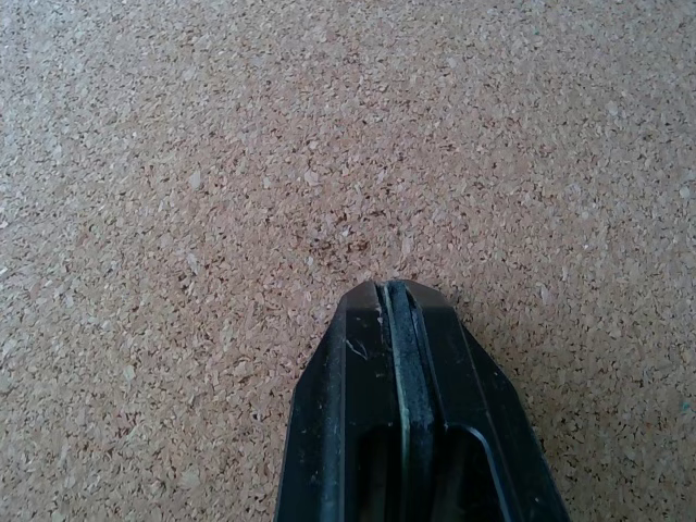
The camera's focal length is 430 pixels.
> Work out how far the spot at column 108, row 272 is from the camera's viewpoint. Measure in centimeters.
Around 11.0 centimeters.
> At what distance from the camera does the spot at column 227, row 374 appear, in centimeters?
About 10.1 centimeters from the camera.
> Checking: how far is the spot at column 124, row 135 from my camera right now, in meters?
It's 0.125 meters away.
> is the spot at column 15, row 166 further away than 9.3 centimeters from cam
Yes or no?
yes
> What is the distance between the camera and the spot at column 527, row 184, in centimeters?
11.3 centimeters from the camera.
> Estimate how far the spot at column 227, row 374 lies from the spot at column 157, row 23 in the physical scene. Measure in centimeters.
Somewhere around 11.7 centimeters.
